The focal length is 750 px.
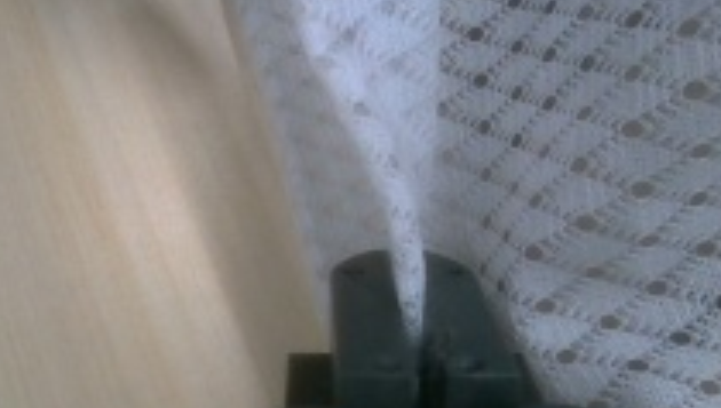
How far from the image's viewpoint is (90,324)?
127 mm

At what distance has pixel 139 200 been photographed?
13.5cm

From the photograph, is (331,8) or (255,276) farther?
(255,276)

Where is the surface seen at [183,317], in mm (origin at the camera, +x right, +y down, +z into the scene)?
(-31, 20, 130)

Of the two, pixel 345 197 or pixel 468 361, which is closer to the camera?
pixel 468 361

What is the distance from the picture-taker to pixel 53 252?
0.130m

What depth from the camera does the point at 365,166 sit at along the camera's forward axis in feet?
0.317

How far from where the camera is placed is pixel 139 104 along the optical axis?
0.461ft

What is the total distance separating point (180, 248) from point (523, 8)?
0.070 m

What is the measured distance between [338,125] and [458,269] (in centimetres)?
2.6

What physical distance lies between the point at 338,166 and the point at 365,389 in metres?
0.036

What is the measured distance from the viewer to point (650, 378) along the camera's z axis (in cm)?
10.5

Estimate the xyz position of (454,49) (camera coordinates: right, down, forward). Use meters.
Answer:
(0.014, -0.023, 0.117)

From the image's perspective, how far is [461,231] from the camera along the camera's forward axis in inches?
4.66

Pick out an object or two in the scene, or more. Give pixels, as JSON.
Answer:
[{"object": "mesh", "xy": [712, 108]}]

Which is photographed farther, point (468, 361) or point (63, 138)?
point (63, 138)

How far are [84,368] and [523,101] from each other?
85 mm

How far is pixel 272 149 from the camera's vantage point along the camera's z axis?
0.138 metres
